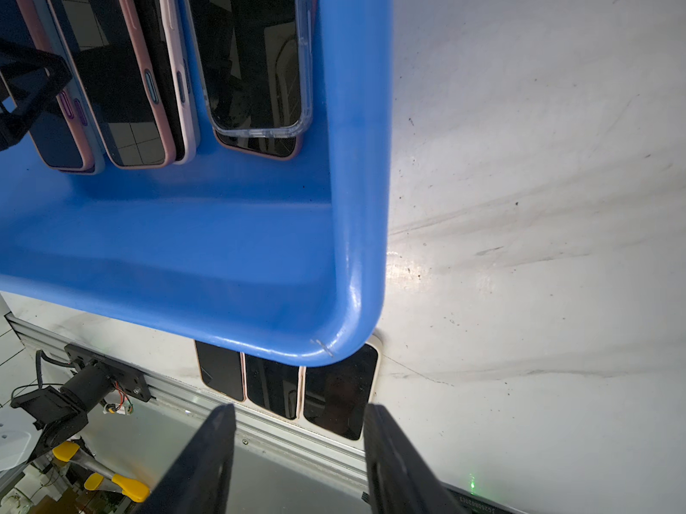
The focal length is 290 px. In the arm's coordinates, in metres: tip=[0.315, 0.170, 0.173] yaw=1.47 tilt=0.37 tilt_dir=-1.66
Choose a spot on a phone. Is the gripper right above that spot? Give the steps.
Phone: at (251, 36)
Where the gripper would land: (332, 347)
Offset right in the picture ≈ -0.080 m
Offset up in the picture ≈ 0.120 m
Picture right, in the arm's axes = (cos(yaw), sin(yaw)) = (cos(1.47), sin(1.47)) = (0.101, 0.995)
Picture up, in the arm's axes = (-sin(yaw), cos(yaw)) = (-0.995, 0.101)
Move = offset right * picture right + offset up * picture up = -0.080 * (0.101, 0.995) + 0.120 * (-0.995, 0.101) = (-0.127, -0.067) m
New position = tip + move = (0.315, 0.170) + (-0.127, -0.067) = (0.188, 0.103) m
Distance to move = sqrt((-0.127)^2 + (-0.067)^2) = 0.144 m
Lined up (within 0.02 m)? 0.144 >= 0.02, so no
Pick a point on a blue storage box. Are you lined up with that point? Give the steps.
Blue storage box: at (229, 250)
Where the gripper would land: (332, 347)
Offset right in the picture ≈ -0.092 m
Offset up in the picture ≈ 0.001 m
Picture right, in the arm's axes = (cos(yaw), sin(yaw)) = (cos(1.47), sin(1.47)) = (0.101, 0.995)
Picture up, in the arm's axes = (-sin(yaw), cos(yaw)) = (-0.995, 0.101)
Move = offset right * picture right + offset up * picture up = -0.092 * (0.101, 0.995) + 0.001 * (-0.995, 0.101) = (-0.010, -0.091) m
New position = tip + move = (0.315, 0.170) + (-0.010, -0.091) = (0.305, 0.079) m
Distance to move = sqrt((-0.010)^2 + (-0.091)^2) = 0.092 m
Lined up (within 0.02 m)? 0.092 >= 0.02, so no
